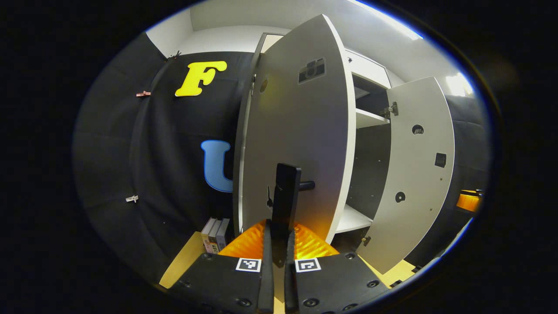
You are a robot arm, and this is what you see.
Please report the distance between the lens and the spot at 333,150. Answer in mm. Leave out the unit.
118

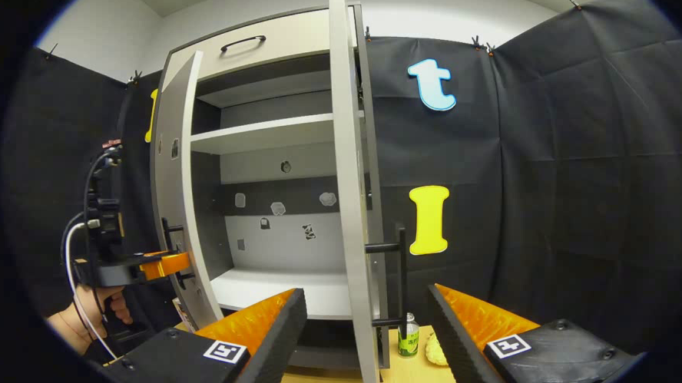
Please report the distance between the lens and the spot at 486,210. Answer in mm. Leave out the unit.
679

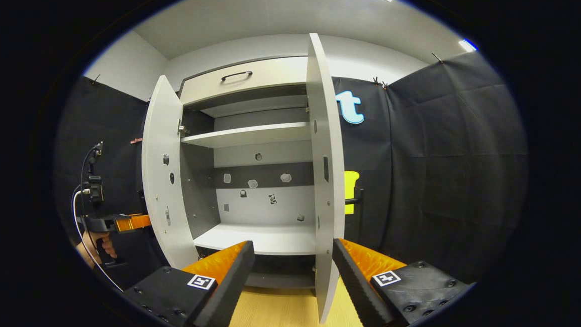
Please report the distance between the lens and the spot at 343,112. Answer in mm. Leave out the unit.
726

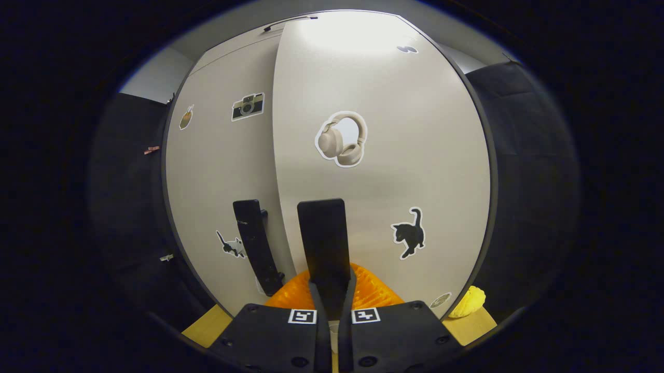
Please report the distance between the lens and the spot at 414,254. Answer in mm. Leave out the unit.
152

